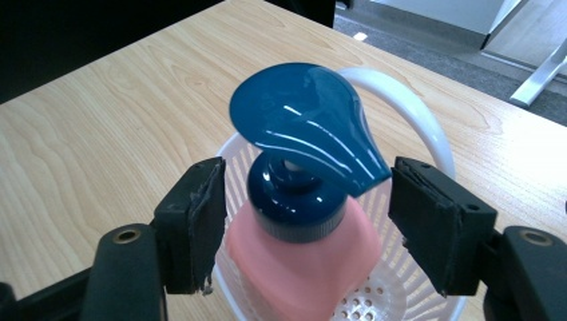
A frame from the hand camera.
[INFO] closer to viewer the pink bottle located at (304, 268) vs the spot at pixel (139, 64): The pink bottle located at (304, 268)
